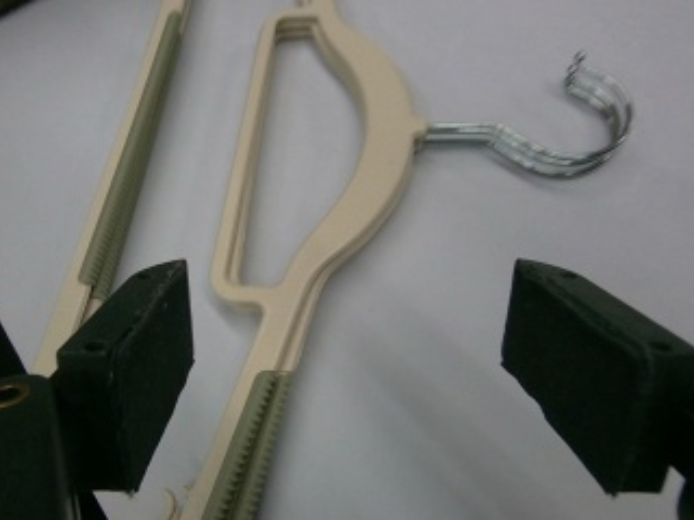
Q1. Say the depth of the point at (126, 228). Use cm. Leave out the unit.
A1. 19.1

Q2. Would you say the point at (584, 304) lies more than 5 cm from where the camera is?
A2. yes

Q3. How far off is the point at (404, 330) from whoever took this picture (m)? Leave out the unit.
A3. 0.166

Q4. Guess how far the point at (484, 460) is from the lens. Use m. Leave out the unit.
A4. 0.146

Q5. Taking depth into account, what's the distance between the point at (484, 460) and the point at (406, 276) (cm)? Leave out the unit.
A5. 6.5

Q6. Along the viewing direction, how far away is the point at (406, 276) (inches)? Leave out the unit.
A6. 6.9

